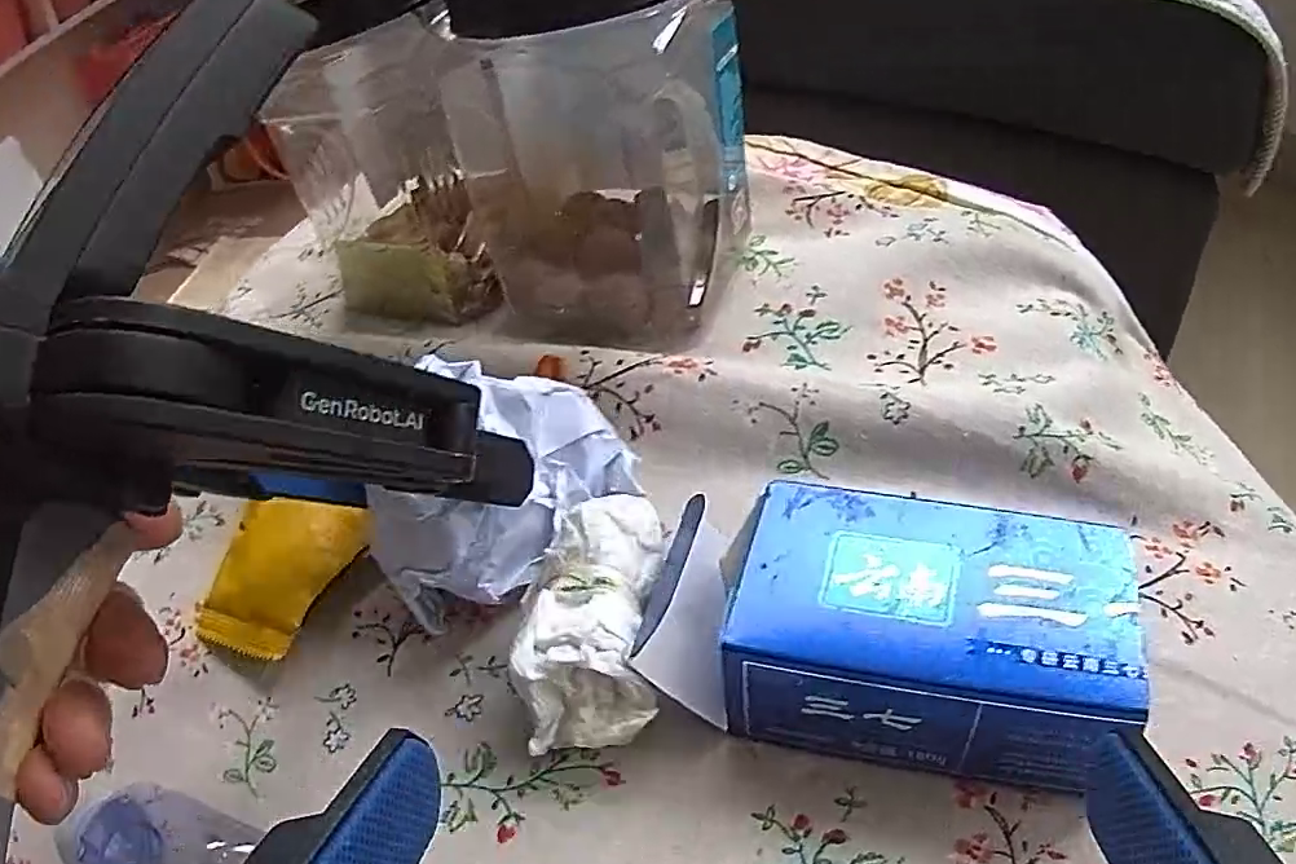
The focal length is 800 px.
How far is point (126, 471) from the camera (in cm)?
10.1
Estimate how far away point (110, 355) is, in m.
0.09
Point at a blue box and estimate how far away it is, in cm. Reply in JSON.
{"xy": [948, 639], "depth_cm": 18.3}
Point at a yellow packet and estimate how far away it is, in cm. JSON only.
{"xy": [287, 551], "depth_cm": 23.5}
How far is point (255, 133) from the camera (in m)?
0.95
